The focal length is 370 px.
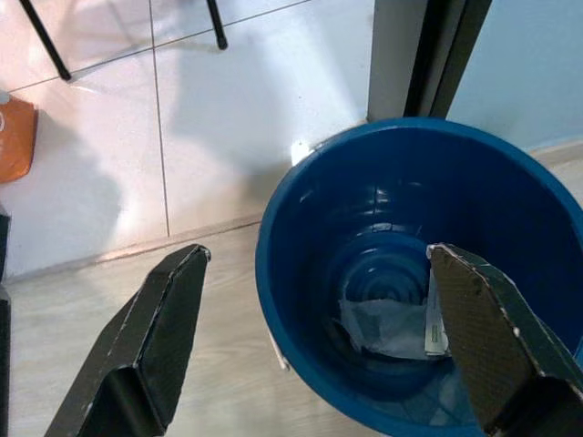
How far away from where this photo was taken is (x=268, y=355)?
61.4cm

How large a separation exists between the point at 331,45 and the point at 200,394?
2.482 feet

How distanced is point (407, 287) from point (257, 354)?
273 mm

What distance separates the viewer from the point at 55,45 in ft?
3.12

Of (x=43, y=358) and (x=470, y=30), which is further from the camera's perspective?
(x=43, y=358)

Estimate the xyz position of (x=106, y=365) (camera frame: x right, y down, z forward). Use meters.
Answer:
(-0.033, 0.026, 0.065)

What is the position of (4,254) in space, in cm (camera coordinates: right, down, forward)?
(-59.9, 7.5, 75.6)

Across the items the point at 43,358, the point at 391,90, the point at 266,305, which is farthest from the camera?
the point at 43,358

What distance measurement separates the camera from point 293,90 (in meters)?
0.81

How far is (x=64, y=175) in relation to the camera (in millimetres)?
813

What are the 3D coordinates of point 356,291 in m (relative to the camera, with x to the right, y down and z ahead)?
(0.103, 0.122, 0.612)

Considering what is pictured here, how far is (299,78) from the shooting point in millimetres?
813

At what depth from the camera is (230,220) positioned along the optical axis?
720mm

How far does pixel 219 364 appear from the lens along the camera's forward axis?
0.62m

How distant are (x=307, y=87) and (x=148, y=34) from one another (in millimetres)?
454

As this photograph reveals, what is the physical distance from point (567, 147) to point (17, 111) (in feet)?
3.59

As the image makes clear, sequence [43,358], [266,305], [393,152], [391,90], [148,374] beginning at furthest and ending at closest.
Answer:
[43,358] > [391,90] > [393,152] > [266,305] > [148,374]

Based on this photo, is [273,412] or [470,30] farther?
[273,412]

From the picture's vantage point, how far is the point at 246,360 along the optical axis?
2.016 feet

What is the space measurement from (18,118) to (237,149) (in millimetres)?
495

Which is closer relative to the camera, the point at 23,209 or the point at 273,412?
the point at 273,412

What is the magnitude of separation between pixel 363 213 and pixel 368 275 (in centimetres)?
12.3

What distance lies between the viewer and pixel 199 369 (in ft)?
2.03
